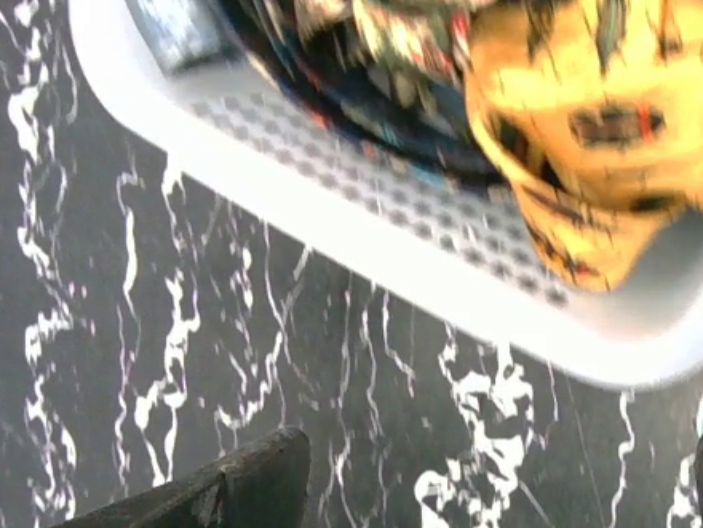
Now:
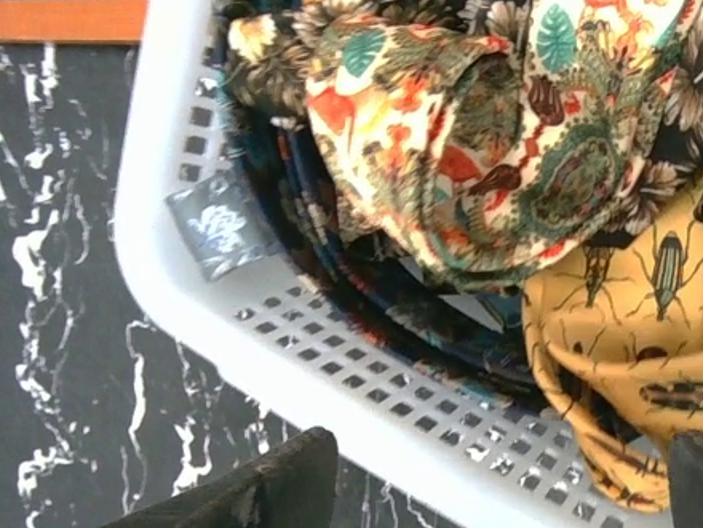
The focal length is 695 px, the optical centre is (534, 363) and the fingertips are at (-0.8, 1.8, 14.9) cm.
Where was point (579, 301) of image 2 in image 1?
[519, 58]
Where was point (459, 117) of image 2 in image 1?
out of view
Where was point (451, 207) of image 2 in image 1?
out of view
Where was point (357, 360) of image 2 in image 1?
[312, 156]
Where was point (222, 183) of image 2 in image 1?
out of view
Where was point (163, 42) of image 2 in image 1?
out of view
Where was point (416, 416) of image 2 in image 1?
[367, 201]
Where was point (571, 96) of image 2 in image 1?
out of view
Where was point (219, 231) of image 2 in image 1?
[169, 12]
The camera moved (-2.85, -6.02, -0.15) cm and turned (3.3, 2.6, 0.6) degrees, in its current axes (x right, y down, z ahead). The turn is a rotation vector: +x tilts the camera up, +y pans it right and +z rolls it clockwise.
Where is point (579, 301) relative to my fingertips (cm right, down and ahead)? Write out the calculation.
Match in image 1: (519, 58)
Lens distortion: small
With the camera's turn undone = (519, 58) rotated by (-3.3, -2.6, -0.6) degrees = (485, 104)
Shift in y = 104 − 301 = -197 px
Pixels from centre = 104 − 363 = -259 px
Depth = (focal length × move down − pixels from centre × move ahead) ÷ shift = (695 × (-6.02) − (-259) × (-0.15)) ÷ (-197) = (-4183.9 − 38.85) ÷ (-197) = -4222.75 ÷ (-197) = 21.4 cm
Right of the camera = (x − centre x) × depth ÷ focal length = (579 − 534) × 21.4 ÷ 695 = 1.4 cm
Down from the camera = (y − centre y) × depth ÷ focal length = (301 − 363) × 21.4 ÷ 695 = -1.9 cm
From the fingertips = (right, down, depth) − fingertips = (1.4, -1.9, 21.4) − (-0.8, 1.8, 14.9) = (2.2, -3.7, 6.5) cm
Would the fingertips close on that exact spot? no
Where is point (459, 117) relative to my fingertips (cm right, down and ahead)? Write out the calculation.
Match in image 1: out of view, so can't triangulate
Depth ≈ 16.9 cm
Right of the camera = (x − centre x) × depth ÷ focal length = (459 − 534) × 16.9 ÷ 695 = -1.8 cm
Down from the camera = (y − centre y) × depth ÷ focal length = (117 − 363) × 16.9 ÷ 695 = -6.0 cm
From the fingertips = (right, down, depth) − fingertips = (-1.8, -6.0, 16.9) − (-0.8, 1.8, 14.9) = (-1.0, -7.8, 2.0) cm
Would the fingertips close on that exact spot? no
